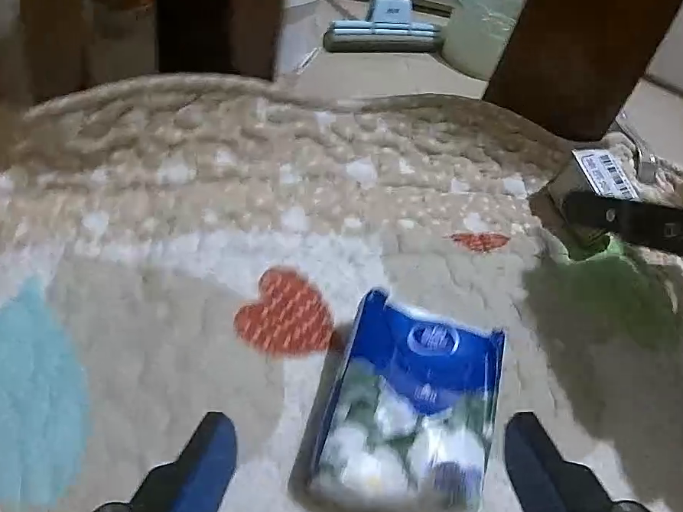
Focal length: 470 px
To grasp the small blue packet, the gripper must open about 5.4 centimeters.
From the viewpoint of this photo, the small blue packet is 13.9 centimeters away.
